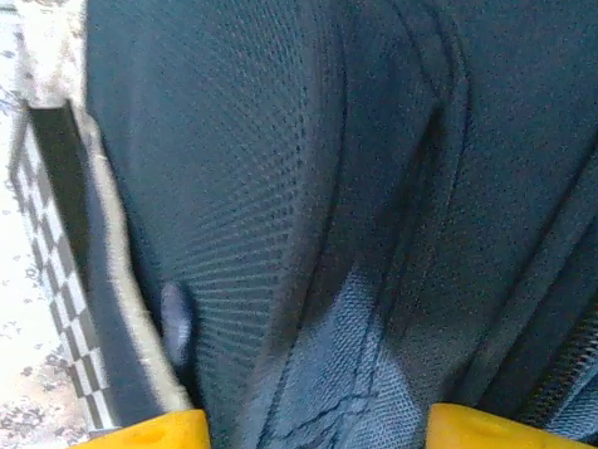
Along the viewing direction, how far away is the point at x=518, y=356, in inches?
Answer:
Approximately 3.6 inches.
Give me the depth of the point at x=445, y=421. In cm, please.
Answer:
Roughly 8.1 centimeters.
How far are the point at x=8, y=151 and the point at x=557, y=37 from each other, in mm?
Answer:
Around 702 millimeters, point to point.
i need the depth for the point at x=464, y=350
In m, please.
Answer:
Roughly 0.095 meters.
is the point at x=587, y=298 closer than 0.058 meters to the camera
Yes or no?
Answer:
no
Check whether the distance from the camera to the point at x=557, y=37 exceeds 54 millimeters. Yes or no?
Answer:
yes
